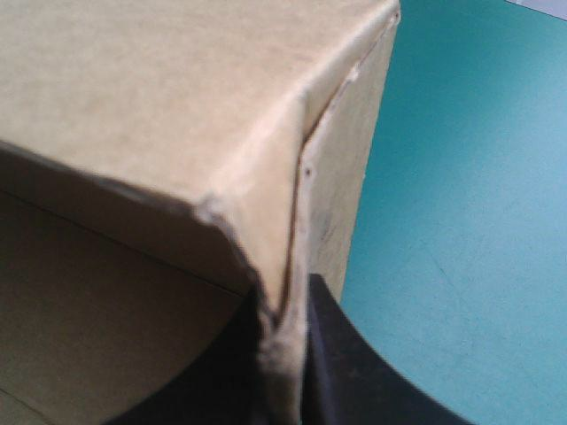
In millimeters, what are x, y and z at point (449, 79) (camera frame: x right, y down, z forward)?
(144, -98, 381)

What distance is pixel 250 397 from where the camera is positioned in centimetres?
6.6

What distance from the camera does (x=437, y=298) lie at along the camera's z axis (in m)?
0.26

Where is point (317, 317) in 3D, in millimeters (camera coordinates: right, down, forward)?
(8, 27, 94)

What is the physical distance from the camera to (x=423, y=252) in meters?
0.27

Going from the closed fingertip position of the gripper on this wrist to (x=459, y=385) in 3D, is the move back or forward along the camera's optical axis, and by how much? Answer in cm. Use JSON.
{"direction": "forward", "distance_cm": 10.2}

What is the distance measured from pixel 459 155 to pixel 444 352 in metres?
0.15

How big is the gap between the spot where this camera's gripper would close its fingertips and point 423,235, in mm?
183

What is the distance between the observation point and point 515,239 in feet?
0.91

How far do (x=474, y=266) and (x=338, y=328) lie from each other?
0.676 ft

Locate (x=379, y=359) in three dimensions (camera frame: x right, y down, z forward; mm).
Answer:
(18, 30, 80)

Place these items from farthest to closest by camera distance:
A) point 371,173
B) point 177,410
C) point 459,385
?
1. point 371,173
2. point 459,385
3. point 177,410

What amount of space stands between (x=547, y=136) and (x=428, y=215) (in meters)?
0.12

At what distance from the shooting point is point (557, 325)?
0.24 meters

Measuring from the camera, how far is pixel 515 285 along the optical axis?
0.847 feet

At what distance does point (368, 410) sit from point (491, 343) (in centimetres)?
20.8

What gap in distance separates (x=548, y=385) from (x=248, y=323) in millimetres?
206

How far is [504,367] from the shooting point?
9.04 inches

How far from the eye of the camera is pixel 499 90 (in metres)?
0.37

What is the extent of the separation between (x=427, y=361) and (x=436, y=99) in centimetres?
21.8

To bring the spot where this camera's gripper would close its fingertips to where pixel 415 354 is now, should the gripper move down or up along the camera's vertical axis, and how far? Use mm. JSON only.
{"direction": "down", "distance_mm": 55}

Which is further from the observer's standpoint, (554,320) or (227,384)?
(554,320)

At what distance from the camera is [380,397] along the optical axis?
0.07 meters

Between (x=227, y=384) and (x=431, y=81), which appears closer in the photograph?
(x=227, y=384)

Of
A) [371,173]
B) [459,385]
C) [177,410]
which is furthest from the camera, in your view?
[371,173]

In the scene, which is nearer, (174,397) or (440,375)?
(174,397)

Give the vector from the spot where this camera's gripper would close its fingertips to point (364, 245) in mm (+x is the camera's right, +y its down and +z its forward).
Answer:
(51, 2, 156)
